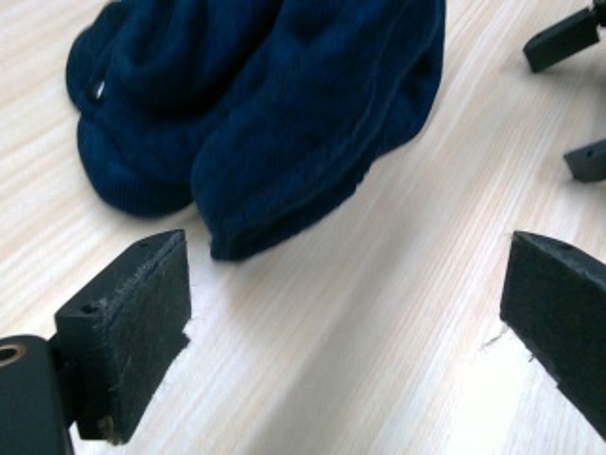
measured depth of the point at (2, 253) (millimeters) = 183
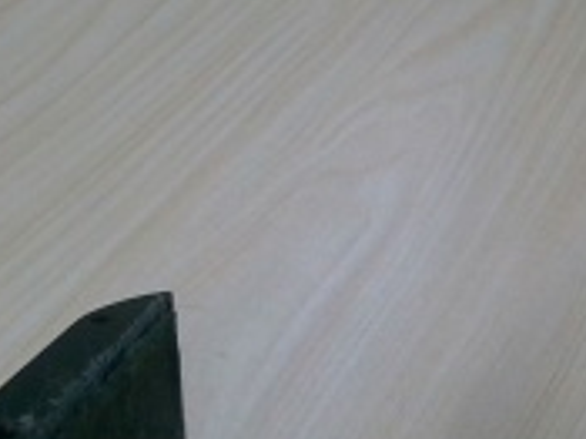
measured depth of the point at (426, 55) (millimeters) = 269
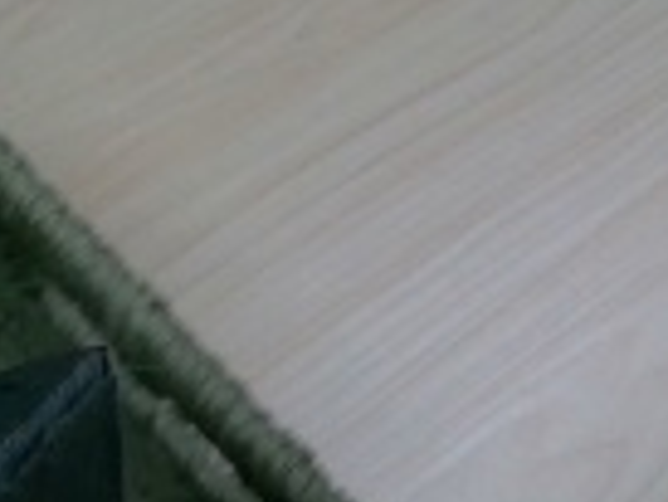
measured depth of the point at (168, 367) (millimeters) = 153
